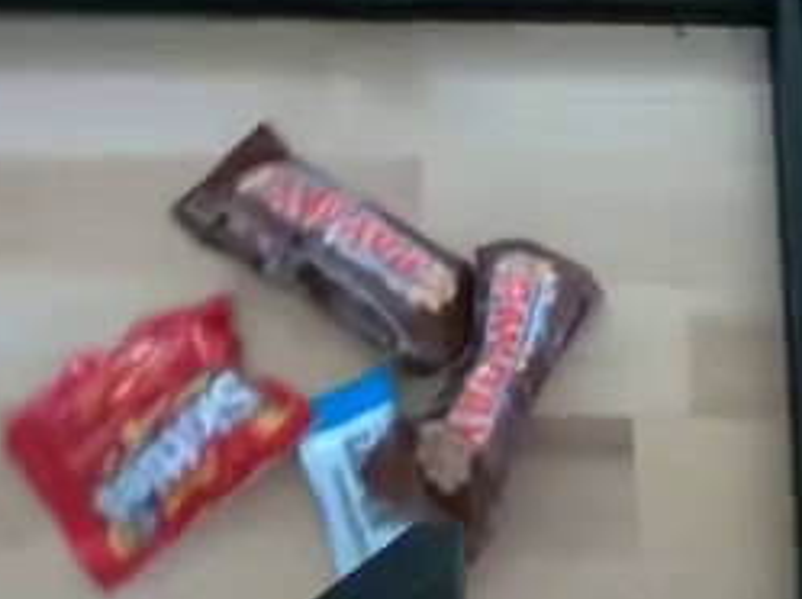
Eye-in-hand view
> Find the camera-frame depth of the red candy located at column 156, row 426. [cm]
30.6 cm
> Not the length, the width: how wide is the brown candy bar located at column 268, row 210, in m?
0.033 m
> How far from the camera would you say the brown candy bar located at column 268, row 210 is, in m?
0.319 m
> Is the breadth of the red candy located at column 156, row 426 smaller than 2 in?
No
